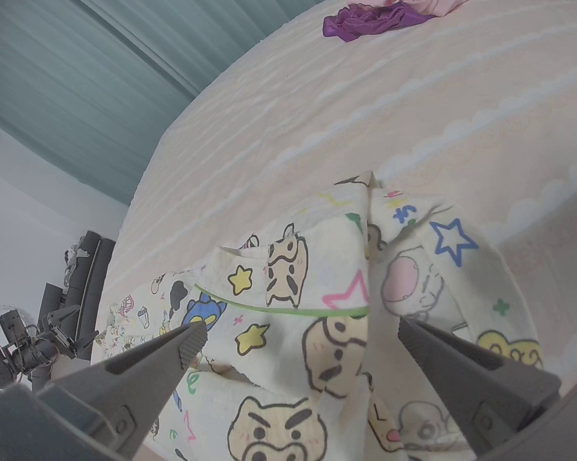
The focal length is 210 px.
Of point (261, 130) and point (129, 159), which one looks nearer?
point (261, 130)

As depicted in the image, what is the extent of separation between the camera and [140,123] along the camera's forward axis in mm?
1382

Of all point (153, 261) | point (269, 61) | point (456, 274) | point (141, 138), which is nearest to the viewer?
point (456, 274)

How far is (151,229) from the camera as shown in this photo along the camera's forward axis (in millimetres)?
415

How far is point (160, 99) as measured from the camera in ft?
4.152

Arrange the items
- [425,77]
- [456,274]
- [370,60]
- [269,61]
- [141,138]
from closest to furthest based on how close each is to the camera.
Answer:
[456,274] < [425,77] < [370,60] < [269,61] < [141,138]

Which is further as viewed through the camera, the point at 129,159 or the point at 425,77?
the point at 129,159

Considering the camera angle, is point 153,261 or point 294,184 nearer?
point 294,184

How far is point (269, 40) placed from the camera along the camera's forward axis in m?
0.690

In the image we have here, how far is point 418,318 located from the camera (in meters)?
0.092

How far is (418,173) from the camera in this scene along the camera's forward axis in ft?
0.404

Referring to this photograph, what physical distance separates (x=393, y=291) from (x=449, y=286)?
3.1 centimetres

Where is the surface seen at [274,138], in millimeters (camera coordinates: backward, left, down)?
(-247, 19, -118)

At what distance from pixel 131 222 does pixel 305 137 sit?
71.7 cm

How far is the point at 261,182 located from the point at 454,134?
0.621 ft

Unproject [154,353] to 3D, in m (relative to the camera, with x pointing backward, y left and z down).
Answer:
(-0.057, 0.046, 0.043)

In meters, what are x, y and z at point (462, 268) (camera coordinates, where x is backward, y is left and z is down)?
(-0.083, -0.088, 0.020)

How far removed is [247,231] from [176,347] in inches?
5.46

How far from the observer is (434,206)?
0.306 feet

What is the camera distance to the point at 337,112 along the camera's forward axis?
0.645 ft

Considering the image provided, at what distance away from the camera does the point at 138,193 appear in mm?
775

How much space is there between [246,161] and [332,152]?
0.442 feet

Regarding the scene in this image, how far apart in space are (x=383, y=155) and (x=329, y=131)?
0.071 metres
